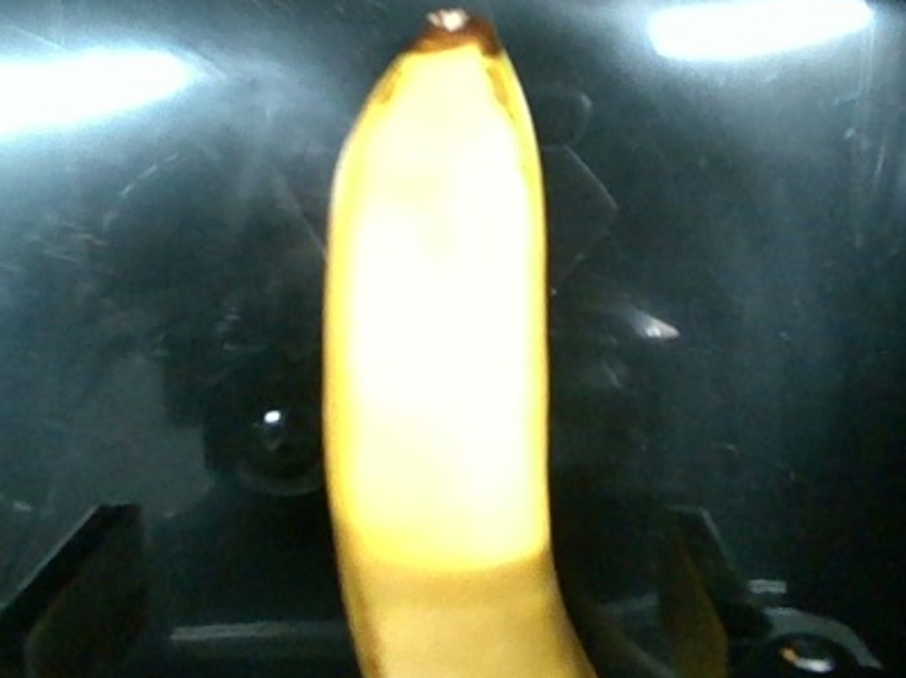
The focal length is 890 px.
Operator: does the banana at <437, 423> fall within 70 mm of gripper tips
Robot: Yes
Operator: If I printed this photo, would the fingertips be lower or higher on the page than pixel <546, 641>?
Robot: Higher
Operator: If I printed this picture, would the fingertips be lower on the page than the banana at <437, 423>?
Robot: Yes
